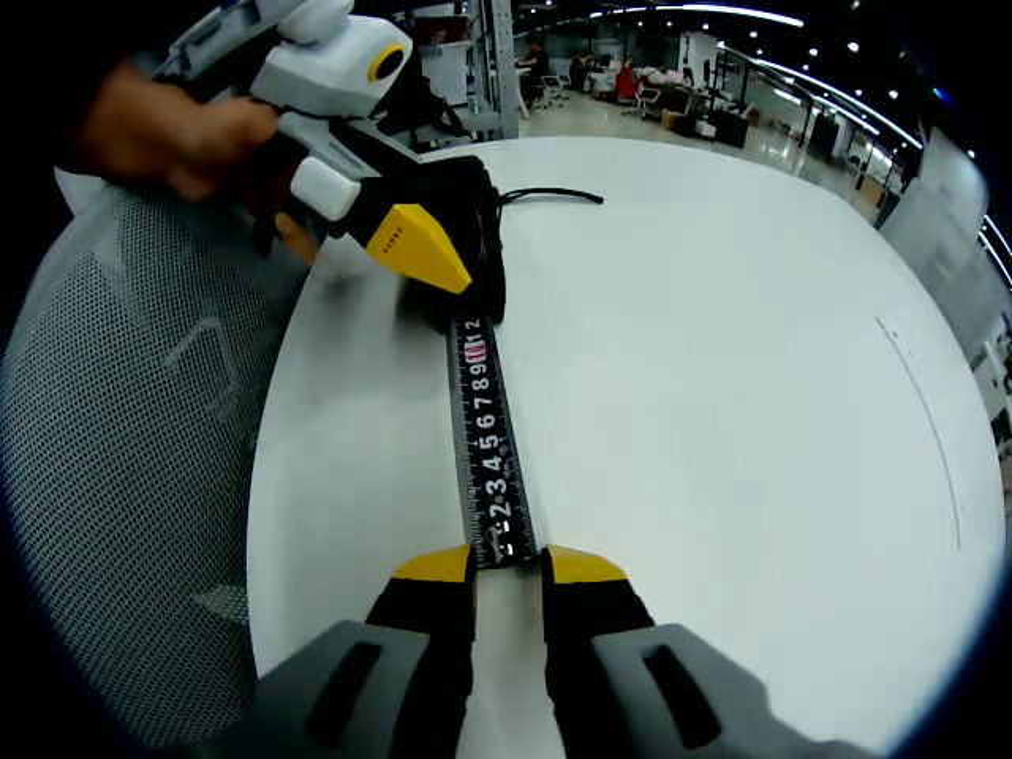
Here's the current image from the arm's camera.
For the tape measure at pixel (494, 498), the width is 0.9 in.
